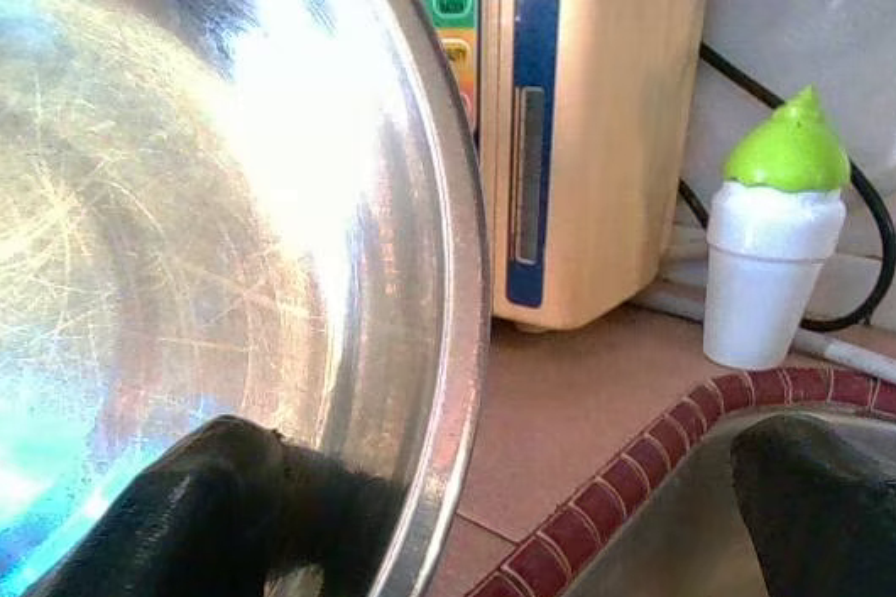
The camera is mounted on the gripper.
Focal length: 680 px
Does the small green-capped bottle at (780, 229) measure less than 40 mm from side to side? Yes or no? No.
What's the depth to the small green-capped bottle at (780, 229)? 277 mm.
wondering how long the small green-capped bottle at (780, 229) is 113 mm.
